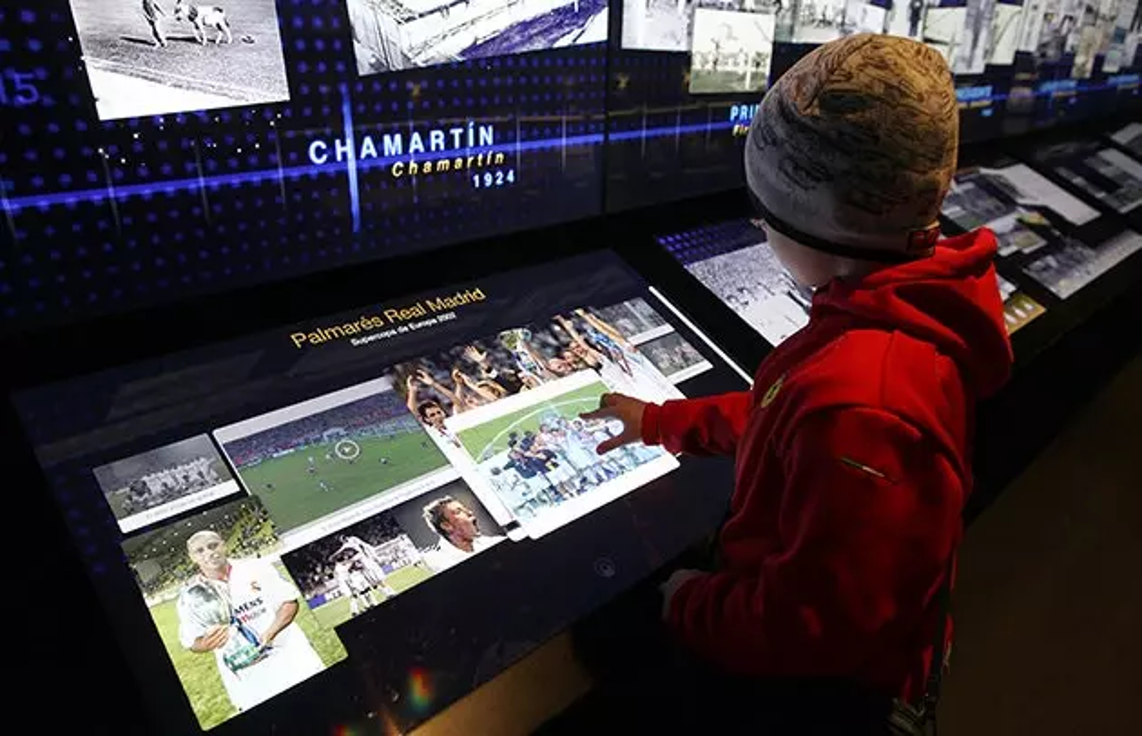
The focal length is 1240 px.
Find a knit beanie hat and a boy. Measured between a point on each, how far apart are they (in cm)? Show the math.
Knit beanie hat: pixel (858, 149), depth ≈ 115.2 cm
Boy: pixel (843, 394), depth ≈ 114.7 cm
Gap in the image plane ≈ 22.8 cm
Depth gap = 115.2 − 114.7 = 0.5 cm
Total distance = √(gap in the image plane² + depth gap²) = √(22.8² + 0.5²) = 22.8 cm
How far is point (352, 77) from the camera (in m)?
1.576
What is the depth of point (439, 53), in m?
1.658
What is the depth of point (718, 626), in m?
1.282
